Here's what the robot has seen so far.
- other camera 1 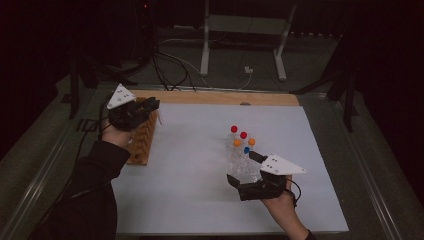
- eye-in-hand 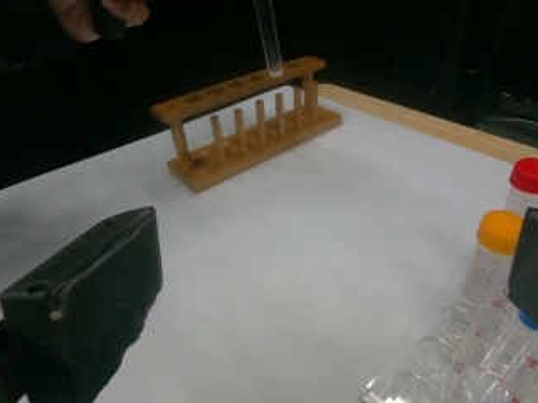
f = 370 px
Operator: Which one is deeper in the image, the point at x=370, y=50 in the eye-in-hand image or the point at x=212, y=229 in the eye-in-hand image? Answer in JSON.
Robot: {"value": "point at x=370, y=50 in the eye-in-hand image"}
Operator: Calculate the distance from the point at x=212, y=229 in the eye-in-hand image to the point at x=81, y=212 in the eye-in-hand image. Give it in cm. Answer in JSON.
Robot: {"value_cm": 15.3}
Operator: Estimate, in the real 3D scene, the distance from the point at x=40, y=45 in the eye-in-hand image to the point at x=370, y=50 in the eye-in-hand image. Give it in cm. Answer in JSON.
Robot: {"value_cm": 146.3}
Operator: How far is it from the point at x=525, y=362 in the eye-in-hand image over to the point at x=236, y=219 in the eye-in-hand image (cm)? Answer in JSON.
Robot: {"value_cm": 26.8}
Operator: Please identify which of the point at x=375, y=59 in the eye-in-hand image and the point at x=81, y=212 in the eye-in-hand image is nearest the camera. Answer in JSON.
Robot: {"value": "point at x=81, y=212 in the eye-in-hand image"}
